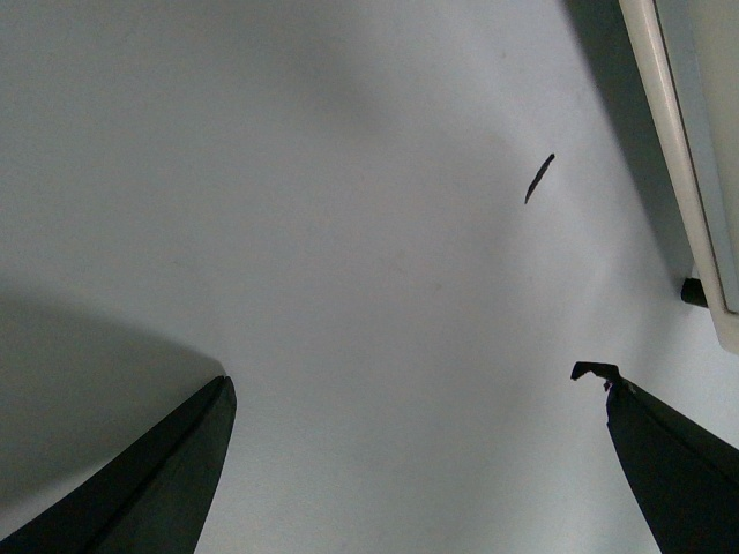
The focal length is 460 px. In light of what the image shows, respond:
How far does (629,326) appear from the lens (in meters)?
0.25

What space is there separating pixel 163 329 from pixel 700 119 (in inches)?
6.94

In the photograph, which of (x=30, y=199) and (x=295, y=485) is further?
(x=295, y=485)

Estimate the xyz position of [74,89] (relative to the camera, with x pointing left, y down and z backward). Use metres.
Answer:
(0.050, -0.033, -0.077)

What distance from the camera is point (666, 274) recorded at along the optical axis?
276 mm

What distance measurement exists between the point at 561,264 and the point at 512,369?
49mm

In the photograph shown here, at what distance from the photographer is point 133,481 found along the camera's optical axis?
2.69 inches

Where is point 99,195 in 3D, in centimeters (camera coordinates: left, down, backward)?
(4.8, -1.6, -8.2)

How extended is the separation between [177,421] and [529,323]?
0.14 meters

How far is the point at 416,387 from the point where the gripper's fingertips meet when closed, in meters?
0.04

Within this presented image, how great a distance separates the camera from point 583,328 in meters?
0.21

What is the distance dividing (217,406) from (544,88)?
14.7cm

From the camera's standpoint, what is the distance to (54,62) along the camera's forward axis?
2.94 inches

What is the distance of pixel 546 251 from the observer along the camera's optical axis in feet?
0.59

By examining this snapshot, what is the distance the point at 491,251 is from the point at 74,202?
0.392ft

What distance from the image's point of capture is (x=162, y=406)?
94mm

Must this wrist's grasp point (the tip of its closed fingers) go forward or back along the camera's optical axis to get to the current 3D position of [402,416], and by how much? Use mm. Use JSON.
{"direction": "forward", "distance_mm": 38}

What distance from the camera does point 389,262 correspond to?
0.416 ft

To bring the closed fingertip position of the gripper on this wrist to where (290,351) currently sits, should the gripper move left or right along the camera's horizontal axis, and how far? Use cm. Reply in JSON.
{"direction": "left", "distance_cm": 2.8}

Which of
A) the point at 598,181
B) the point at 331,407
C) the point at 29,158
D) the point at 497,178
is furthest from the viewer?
the point at 598,181

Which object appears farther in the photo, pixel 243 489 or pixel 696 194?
pixel 696 194

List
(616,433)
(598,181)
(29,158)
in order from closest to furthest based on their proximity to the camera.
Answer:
1. (29,158)
2. (616,433)
3. (598,181)

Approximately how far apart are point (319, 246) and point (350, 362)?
0.03 m

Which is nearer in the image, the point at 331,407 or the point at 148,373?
the point at 148,373

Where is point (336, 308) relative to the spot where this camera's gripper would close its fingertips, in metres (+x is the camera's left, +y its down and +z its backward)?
(0.017, -0.015, -0.016)

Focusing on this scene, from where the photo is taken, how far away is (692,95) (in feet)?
0.48

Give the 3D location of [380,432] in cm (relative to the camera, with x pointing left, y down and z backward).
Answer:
(-0.3, 4.4, -13.5)
